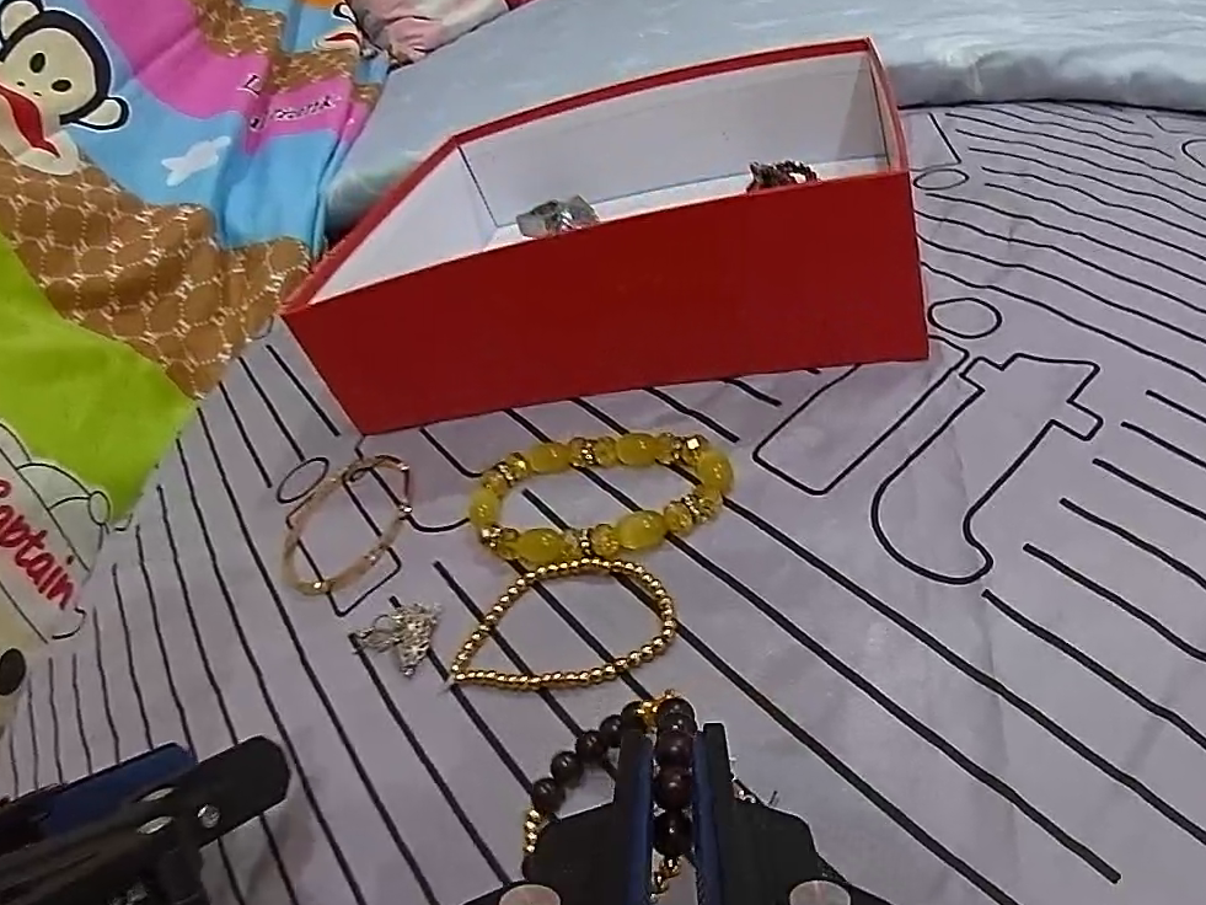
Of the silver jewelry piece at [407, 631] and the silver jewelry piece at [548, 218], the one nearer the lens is the silver jewelry piece at [407, 631].
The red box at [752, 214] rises 2.6 in from the bed.
